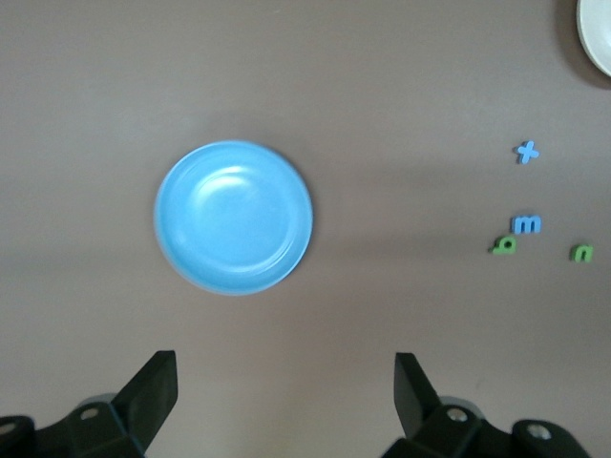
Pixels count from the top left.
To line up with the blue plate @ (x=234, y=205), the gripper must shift left.
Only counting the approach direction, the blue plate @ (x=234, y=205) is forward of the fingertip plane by 33 cm.
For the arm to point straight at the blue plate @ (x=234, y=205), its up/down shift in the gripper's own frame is 7 cm up.
